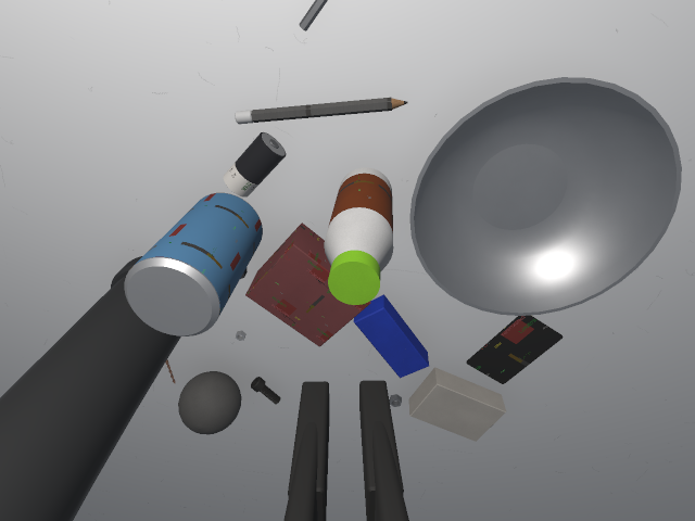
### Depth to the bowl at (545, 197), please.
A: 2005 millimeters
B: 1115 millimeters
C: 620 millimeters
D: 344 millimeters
D

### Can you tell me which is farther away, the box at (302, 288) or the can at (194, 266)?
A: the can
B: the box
B

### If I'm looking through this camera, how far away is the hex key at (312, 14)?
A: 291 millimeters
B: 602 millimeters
A

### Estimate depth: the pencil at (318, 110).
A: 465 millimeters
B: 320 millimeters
B

